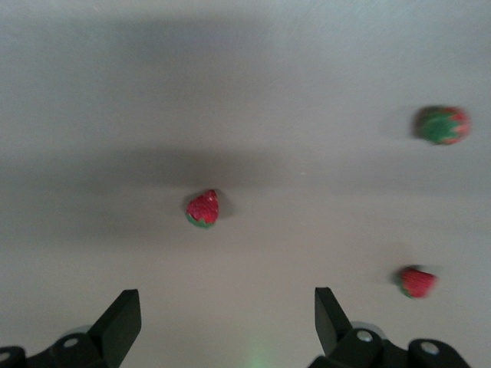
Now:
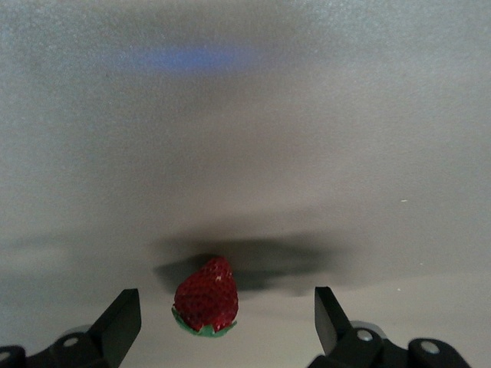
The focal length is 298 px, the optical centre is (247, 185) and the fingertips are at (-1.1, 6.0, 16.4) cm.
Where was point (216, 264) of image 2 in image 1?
[212, 192]
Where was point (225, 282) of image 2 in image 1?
[215, 201]
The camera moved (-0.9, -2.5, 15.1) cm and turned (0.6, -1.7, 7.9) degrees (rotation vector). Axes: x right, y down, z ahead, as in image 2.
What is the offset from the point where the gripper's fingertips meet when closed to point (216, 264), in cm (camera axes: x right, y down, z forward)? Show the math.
Match in image 1: (212, 192)
Lens distortion: small
With the camera's turn undone = (212, 192) rotated by (-0.6, 1.7, -7.9) degrees = (222, 199)
Parallax in y = 199 - 264 = -65 px
Pixels from centre = 199 - 185 = 14 px
Depth = (focal length × move down - pixels from centre × move ahead) / parallax = (298 × (-2.5) - 14 × 15.1) / (-65) = (-745 - 211.4) / (-65) = -956.4 / (-65) = 14.7 cm
Right of the camera = (x - centre x) × depth / focal length = (216 - 247) × 14.7 / 298 = -1.5 cm
Down from the camera = (y - centre y) × depth / focal length = (264 - 185) × 14.7 / 298 = 3.9 cm
Offset = (right, down, depth) - fingertips = (-1.5, 3.9, 14.7) - (-1.1, 6.0, 16.4) = (-0.4, -2.1, -1.7) cm
Between the fingers? no
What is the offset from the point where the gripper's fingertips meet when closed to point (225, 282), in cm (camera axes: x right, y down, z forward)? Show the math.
Match in image 1: (215, 201)
Lens distortion: small
With the camera's turn undone = (215, 201) rotated by (-0.6, 1.7, -7.9) degrees = (227, 208)
Parallax in y = 208 - 282 = -74 px
Pixels from centre = 208 - 185 = 23 px
Depth = (focal length × move down - pixels from centre × move ahead) / parallax = (298 × (-2.5) - 23 × 15.1) / (-74) = (-745 - 347.3) / (-74) = -1092.3 / (-74) = 14.8 cm
Right of the camera = (x - centre x) × depth / focal length = (225 - 247) × 14.8 / 298 = -1.1 cm
Down from the camera = (y - centre y) × depth / focal length = (282 - 185) × 14.8 / 298 = 4.8 cm
Offset = (right, down, depth) - fingertips = (-1.1, 4.8, 14.8) - (-1.1, 6.0, 16.4) = (0.0, -1.2, -1.6) cm
Between the fingers? maybe
